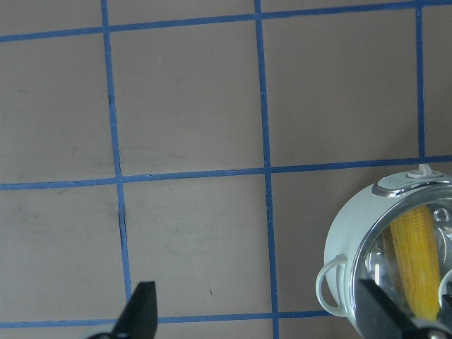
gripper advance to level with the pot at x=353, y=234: 248 millimeters.
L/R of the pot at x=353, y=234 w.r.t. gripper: Right.
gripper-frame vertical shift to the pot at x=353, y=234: 49 millimeters down.
